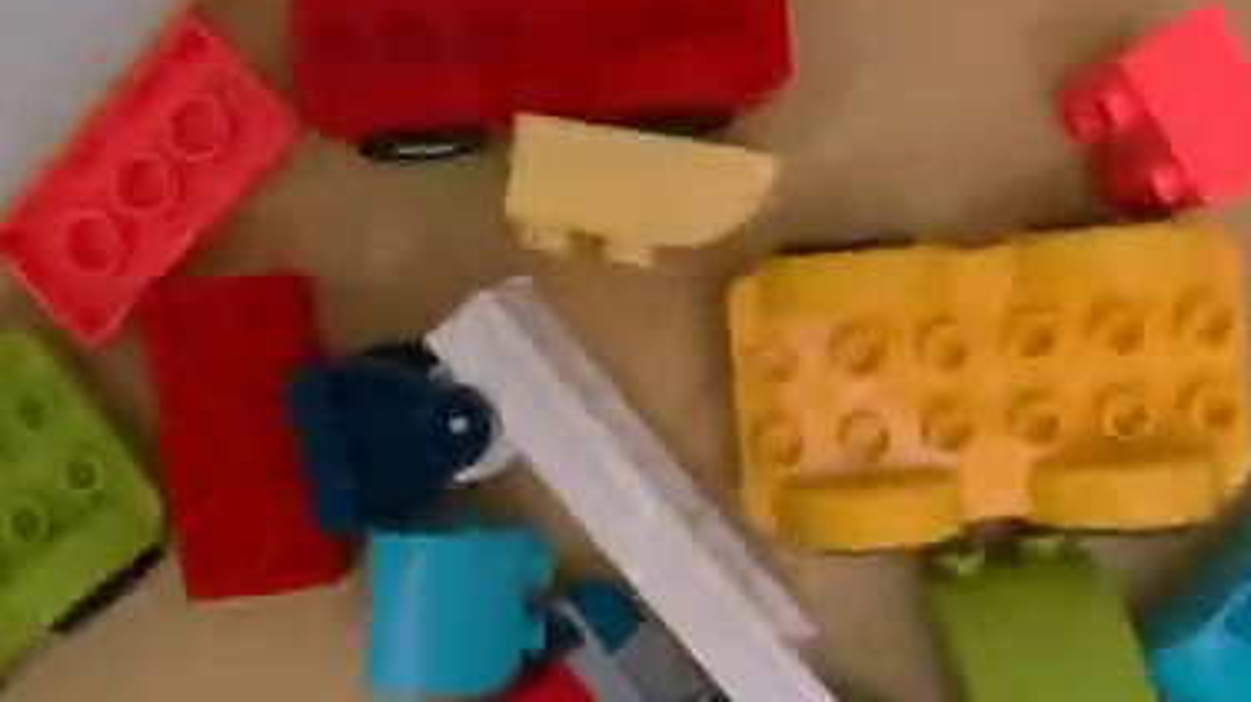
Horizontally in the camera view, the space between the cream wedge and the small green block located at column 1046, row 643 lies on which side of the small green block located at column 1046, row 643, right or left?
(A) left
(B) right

(A) left

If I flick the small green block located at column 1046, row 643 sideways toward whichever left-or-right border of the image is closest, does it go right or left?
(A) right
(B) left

(A) right

